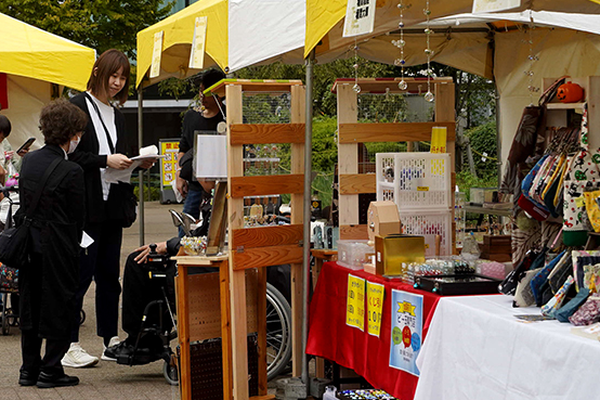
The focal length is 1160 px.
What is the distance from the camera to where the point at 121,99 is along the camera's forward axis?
8004mm

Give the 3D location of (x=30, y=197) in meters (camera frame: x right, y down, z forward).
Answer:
(-1.63, -0.01, 6.95)

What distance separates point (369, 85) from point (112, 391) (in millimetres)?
2527

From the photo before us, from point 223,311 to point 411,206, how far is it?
1175 mm

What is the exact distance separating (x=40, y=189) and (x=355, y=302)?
7.04 ft

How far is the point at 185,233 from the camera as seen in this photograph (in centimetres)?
738

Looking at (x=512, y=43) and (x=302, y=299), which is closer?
(x=302, y=299)

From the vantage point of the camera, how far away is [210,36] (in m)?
8.46

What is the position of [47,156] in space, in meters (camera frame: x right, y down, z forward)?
(-1.54, -0.26, 7.01)

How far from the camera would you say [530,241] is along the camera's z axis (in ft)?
17.3

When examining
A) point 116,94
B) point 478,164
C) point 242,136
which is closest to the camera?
point 242,136

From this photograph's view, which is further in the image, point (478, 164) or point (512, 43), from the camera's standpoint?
point (478, 164)

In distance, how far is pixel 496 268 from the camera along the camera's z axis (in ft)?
18.1

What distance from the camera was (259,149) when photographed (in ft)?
21.3

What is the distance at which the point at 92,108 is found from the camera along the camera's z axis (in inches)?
306

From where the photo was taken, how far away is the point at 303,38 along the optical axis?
7700 millimetres

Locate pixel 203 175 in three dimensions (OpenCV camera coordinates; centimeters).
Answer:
(-54, -14, 640)

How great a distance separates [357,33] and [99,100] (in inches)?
115

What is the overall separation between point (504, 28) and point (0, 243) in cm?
523

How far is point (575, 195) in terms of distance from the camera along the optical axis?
471 centimetres

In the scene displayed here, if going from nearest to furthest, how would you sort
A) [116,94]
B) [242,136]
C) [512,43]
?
1. [242,136]
2. [116,94]
3. [512,43]

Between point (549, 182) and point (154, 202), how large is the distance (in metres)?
26.9
